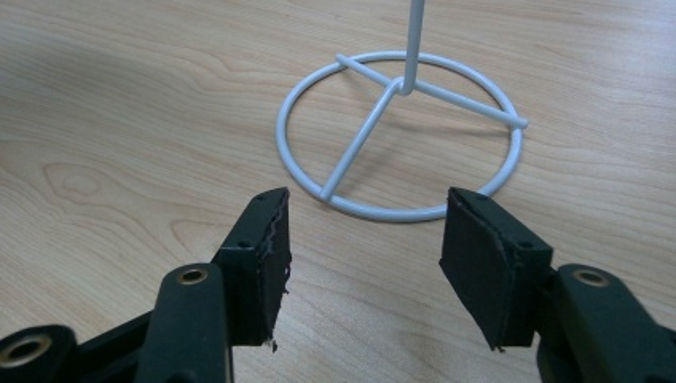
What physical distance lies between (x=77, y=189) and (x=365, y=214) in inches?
6.06

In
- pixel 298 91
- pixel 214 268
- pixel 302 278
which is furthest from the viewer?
pixel 298 91

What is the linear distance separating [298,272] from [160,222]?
0.245 feet

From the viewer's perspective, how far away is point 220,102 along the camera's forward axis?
21.9 centimetres

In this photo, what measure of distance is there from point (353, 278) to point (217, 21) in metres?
0.252

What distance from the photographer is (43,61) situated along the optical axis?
265 millimetres

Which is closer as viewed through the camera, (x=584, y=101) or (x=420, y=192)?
(x=420, y=192)

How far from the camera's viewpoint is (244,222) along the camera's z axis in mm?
80

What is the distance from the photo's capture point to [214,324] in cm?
5.4

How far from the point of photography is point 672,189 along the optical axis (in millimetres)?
158

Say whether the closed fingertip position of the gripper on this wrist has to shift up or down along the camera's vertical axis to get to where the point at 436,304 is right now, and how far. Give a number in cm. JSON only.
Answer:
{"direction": "down", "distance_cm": 3.5}

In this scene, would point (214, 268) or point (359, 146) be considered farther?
point (359, 146)

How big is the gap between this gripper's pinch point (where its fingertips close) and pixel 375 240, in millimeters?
43

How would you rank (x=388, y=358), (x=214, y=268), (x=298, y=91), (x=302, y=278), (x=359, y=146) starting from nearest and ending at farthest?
(x=214, y=268), (x=388, y=358), (x=302, y=278), (x=359, y=146), (x=298, y=91)

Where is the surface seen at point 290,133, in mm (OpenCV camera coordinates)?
(-26, -34, 198)

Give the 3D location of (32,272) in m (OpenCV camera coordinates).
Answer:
(-0.137, 0.036, 0.155)

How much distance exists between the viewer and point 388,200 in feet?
0.542

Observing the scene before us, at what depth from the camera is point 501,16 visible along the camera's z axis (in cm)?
26.1

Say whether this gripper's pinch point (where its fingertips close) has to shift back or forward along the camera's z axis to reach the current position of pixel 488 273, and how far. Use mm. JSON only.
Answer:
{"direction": "back", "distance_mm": 34}

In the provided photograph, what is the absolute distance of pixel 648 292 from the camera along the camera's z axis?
0.430 ft

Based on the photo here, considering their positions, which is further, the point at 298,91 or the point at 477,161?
the point at 298,91

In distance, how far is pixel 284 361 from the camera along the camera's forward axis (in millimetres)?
125

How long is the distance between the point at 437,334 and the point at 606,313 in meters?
0.079

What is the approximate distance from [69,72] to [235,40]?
12.3 cm

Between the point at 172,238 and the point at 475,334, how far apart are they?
0.135 m

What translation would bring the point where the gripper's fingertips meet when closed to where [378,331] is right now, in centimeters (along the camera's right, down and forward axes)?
(0.7, 4.4, 1.7)

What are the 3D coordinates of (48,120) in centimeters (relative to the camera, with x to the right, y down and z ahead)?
(-18.5, -4.6, 22.0)
